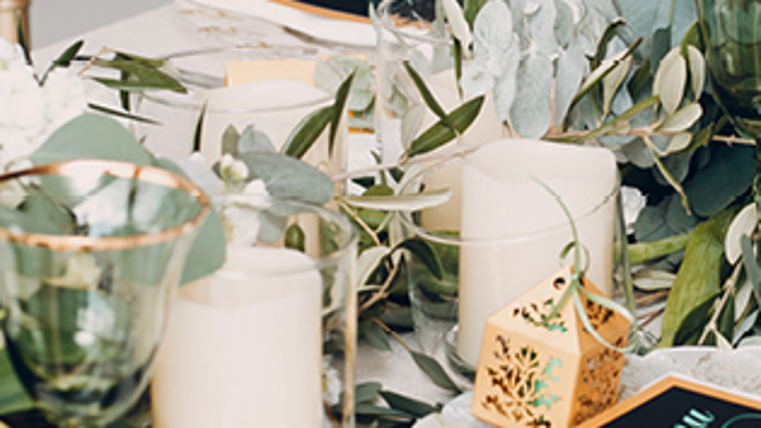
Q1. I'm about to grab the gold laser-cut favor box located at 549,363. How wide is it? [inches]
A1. I'd estimate 2.5 inches.

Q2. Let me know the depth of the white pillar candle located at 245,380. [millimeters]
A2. Somewhere near 1270 millimeters.

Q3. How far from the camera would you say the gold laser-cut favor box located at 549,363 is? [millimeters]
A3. It's 1374 millimeters away.

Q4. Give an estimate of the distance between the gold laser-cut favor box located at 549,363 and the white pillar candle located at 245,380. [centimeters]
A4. 15.9 centimeters

